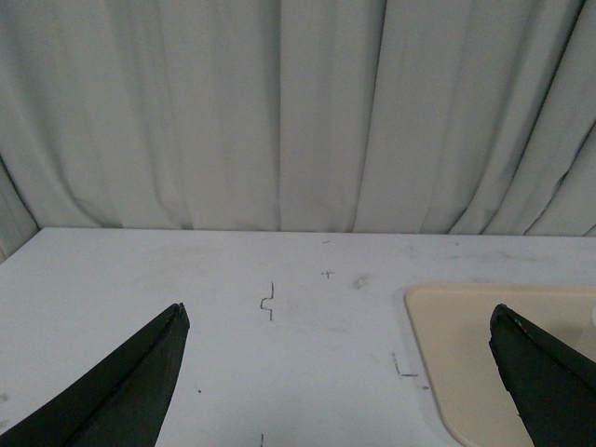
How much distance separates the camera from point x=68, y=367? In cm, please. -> I'd say 38.5 centimeters.
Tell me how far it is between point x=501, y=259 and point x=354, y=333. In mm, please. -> Approximately 284 millimeters.
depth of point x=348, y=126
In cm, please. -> 48.5 centimeters from the camera.
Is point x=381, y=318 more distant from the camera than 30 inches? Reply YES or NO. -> NO
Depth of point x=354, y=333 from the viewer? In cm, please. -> Approximately 42.7 centimeters.
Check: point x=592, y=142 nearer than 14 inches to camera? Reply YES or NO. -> NO
